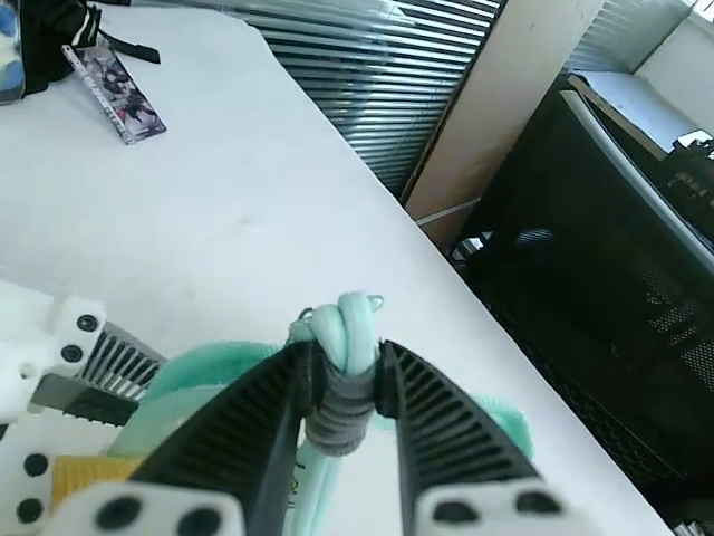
I want to know how far the small flat printed card at (117, 83) is from the slatted grey panel at (368, 55).
~62.3 cm
Check whether the small flat printed card at (117, 83) lies at a greater depth than the slatted grey panel at (368, 55).
no
Check: the spot at (354, 230) nearer than 91 cm to camera?
yes
